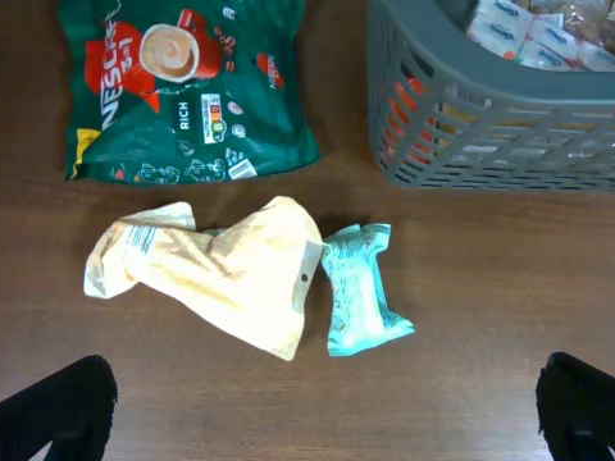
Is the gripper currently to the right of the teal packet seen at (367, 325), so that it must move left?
no

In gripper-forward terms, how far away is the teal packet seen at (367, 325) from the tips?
230 mm from the fingertips.

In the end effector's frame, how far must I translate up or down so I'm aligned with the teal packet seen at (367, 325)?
Move the gripper 170 mm down.

